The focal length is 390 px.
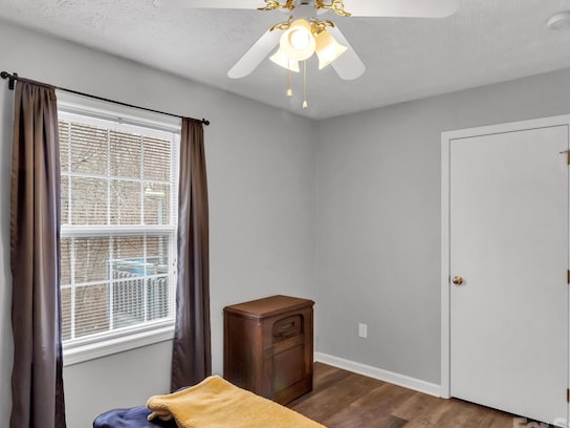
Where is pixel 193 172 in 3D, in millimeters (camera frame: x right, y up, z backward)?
(-660, 296, -2813)

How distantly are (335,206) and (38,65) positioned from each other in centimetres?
265

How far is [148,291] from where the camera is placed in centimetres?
272

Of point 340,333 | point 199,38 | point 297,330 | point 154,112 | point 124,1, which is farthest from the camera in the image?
point 340,333

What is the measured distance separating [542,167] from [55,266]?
316 cm

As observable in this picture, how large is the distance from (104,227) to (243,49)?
1.40 meters

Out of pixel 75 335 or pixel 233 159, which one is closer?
pixel 75 335

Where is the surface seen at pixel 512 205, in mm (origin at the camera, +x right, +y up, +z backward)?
(1654, 63, -2816)

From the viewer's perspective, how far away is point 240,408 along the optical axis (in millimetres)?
1621

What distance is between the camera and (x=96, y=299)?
8.03 ft

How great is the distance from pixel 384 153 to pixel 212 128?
5.08 feet

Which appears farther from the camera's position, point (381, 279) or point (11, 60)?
point (381, 279)

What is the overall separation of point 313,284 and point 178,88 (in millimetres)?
2282

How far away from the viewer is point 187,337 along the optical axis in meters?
2.72

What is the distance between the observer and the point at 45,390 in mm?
2022

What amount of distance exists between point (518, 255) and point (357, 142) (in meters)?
1.68

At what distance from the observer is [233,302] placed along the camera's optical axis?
10.4 ft

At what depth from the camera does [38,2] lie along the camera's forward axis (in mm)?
1902

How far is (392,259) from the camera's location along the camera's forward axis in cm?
347

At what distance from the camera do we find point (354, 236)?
374cm

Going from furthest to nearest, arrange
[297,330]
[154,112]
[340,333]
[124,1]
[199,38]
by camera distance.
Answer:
[340,333]
[297,330]
[154,112]
[199,38]
[124,1]

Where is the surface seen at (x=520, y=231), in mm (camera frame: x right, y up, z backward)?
(1694, -126, -2787)
